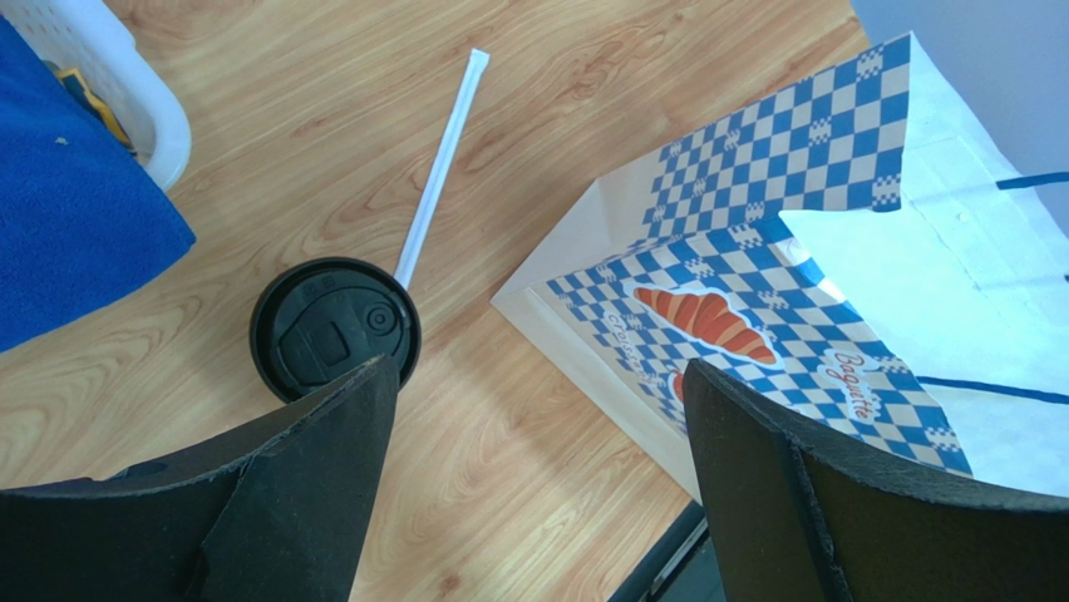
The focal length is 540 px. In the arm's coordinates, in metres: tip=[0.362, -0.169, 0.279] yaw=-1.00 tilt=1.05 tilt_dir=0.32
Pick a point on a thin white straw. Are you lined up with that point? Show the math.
Thin white straw: pixel (481, 59)
Going straight down, the gripper lands at: (393, 369)
Gap right in the picture: about 0.058 m
Gap up in the picture: about 0.254 m
Picture right, in the arm's axes = (cos(yaw), sin(yaw)) = (cos(-1.00), sin(-1.00)) = (0.540, -0.841)
Picture up, in the arm's axes = (-sin(yaw), cos(yaw)) = (0.841, 0.540)
Move = gap right * picture right + gap up * picture up = 0.058 * (0.540, -0.841) + 0.254 * (0.841, 0.540) = (0.245, 0.088) m
Target = tip + move = (0.362, -0.169) + (0.245, 0.088) = (0.607, -0.081) m
Distance to move = sqrt(0.245^2 + 0.088^2) = 0.260 m
Lined up (within 0.02 m)? 0.260 >= 0.02, so no
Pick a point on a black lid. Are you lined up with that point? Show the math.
Black lid: pixel (335, 319)
Going straight down, the gripper lands at: (393, 369)
Gap right in the picture: about -0.047 m
Gap up in the picture: about 0.025 m
Picture right, in the arm's axes = (cos(yaw), sin(yaw)) = (cos(-1.00), sin(-1.00)) = (0.540, -0.841)
Picture up, in the arm's axes = (-sin(yaw), cos(yaw)) = (0.841, 0.540)
Move = gap right * picture right + gap up * picture up = -0.047 * (0.540, -0.841) + 0.025 * (0.841, 0.540) = (-0.004, 0.053) m
Target = tip + move = (0.362, -0.169) + (-0.004, 0.053) = (0.358, -0.116) m
Distance to move = sqrt((-0.004)^2 + 0.053^2) = 0.053 m
Lined up (within 0.02 m)? 0.053 >= 0.02, so no
